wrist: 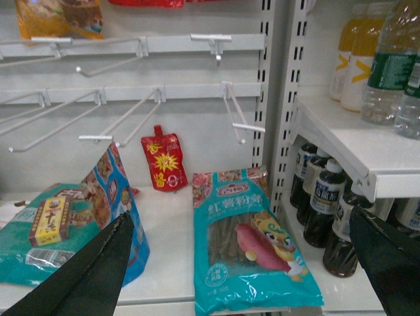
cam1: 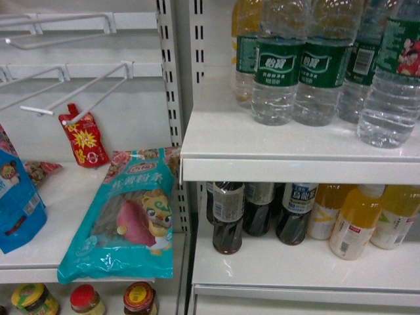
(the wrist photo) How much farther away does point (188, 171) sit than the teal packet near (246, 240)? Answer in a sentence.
It's 0.233 meters deeper.

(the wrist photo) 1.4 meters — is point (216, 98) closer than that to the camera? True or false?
true

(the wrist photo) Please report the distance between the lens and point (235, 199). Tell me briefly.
0.606 meters or so.

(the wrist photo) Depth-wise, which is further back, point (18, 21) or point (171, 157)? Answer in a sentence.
It would be point (171, 157).

